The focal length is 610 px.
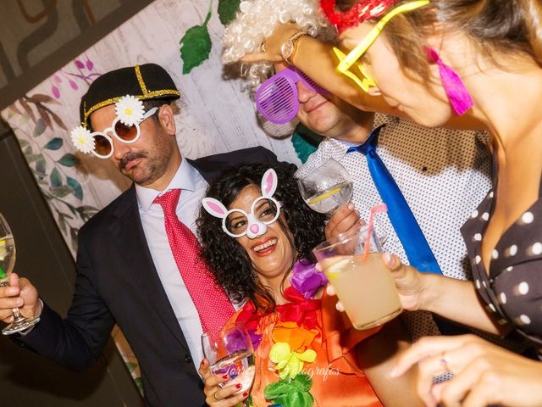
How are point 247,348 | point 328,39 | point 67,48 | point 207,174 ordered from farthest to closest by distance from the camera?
point 67,48
point 207,174
point 328,39
point 247,348

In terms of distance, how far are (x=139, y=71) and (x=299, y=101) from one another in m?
0.88

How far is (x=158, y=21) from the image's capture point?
9.75ft

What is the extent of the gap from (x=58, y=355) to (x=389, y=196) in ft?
5.57

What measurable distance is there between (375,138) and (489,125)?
0.94 meters

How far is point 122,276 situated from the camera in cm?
280

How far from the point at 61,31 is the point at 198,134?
45.5 inches

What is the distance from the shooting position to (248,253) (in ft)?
8.00

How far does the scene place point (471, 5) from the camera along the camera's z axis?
1178 millimetres

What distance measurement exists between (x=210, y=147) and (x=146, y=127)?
382 millimetres

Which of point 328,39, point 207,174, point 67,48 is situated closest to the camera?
point 328,39

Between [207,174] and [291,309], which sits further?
[207,174]

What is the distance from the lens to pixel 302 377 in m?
2.03

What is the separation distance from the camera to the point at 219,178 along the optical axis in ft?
8.46

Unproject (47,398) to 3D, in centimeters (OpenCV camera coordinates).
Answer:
(-137, 120, 378)

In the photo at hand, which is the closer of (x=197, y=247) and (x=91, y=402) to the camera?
(x=197, y=247)

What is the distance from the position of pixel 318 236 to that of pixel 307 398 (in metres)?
0.69

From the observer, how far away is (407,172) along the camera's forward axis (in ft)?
7.19

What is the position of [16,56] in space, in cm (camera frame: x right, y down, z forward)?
(-153, -89, 371)

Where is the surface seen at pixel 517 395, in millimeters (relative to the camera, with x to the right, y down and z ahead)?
(393, 305, 978)

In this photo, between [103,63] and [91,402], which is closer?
[103,63]

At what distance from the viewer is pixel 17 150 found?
3.58m

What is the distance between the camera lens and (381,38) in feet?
4.19
